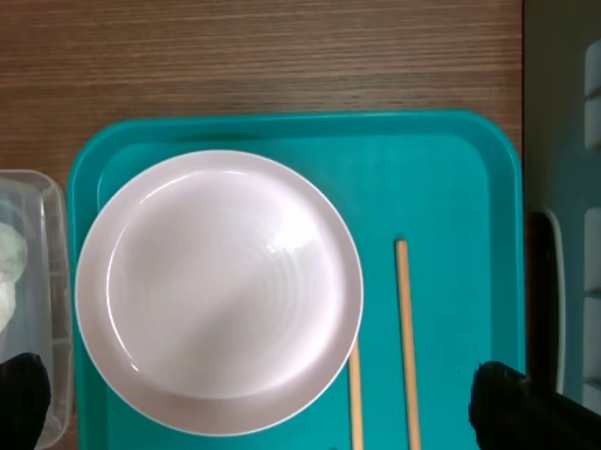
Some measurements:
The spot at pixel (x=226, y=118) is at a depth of 28.6 centimetres.
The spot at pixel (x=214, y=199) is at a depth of 29.7 centimetres.
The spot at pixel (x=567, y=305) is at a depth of 28.9 centimetres.
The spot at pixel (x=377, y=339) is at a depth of 31.5 centimetres.
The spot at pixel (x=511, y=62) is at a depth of 32.4 centimetres.
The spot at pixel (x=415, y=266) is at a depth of 31.7 centimetres.
